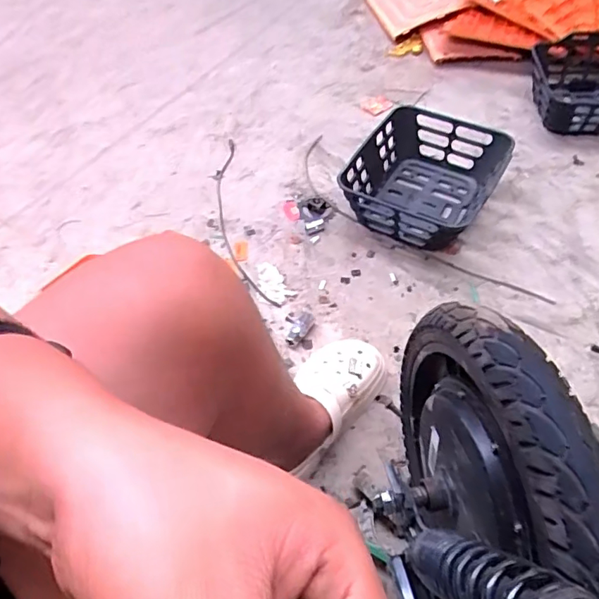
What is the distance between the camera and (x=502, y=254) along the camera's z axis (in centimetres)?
104.4

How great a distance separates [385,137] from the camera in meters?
1.149

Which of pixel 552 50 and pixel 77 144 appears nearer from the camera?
pixel 77 144

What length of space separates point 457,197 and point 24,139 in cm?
101.7

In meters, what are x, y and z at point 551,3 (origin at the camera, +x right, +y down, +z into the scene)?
(0.764, -0.896, 1.569)

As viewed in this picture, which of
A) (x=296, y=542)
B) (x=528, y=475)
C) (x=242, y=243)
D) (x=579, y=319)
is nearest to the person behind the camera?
(x=296, y=542)

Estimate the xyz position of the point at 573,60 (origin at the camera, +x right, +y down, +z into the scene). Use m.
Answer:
(0.739, -0.644, 1.397)

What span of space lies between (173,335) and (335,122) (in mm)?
1138

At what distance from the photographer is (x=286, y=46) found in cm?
161.7

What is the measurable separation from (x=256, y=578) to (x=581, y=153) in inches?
55.42

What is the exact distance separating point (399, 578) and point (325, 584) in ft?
1.250

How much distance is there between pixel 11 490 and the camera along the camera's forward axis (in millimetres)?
170

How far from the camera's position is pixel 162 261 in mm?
337

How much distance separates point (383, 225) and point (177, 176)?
0.481 m

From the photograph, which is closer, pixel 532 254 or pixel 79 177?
pixel 532 254

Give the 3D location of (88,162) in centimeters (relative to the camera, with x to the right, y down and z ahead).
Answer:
(-49.4, -32.1, 121.1)

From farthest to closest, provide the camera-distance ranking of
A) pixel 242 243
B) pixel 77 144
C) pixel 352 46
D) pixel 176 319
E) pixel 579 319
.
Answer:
pixel 352 46 > pixel 77 144 > pixel 242 243 > pixel 579 319 > pixel 176 319

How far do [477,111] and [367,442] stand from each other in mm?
1010

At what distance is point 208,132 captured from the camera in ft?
4.225

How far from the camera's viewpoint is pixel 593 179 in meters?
1.204

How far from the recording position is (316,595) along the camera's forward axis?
14.5 centimetres

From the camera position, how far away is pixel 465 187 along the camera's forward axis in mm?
1175

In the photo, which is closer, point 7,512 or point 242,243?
point 7,512
